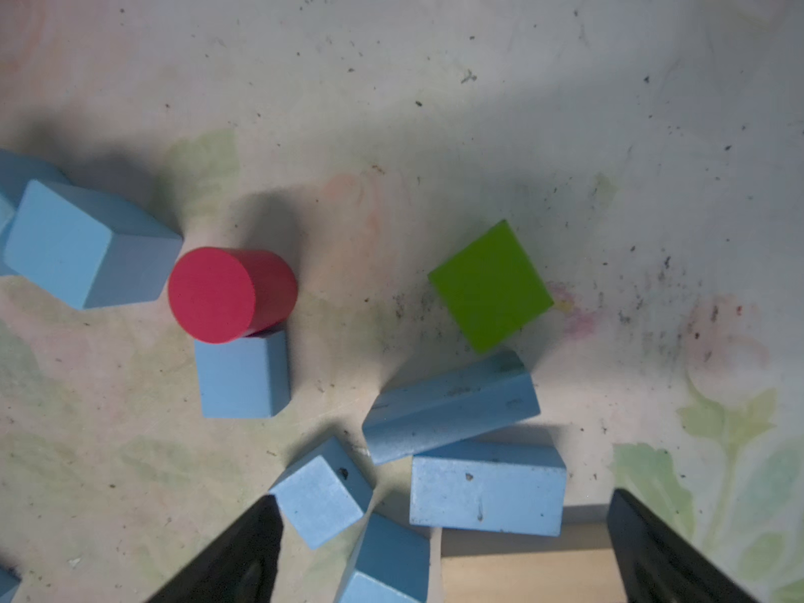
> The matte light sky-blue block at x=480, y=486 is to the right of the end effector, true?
yes
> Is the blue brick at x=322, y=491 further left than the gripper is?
yes
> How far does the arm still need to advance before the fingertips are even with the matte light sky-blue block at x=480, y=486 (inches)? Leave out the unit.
1.1
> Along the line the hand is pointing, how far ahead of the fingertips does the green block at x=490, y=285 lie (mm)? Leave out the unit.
37
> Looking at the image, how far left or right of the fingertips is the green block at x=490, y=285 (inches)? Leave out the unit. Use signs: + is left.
-0.6
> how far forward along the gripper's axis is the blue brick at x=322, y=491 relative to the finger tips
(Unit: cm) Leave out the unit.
2.8
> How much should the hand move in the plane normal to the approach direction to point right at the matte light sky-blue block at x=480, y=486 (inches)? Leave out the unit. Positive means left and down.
[-0.6, 1.1]
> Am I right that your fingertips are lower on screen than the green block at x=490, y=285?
yes
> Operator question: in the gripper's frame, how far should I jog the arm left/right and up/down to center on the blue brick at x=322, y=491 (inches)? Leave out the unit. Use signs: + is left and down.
[1.8, 1.3]
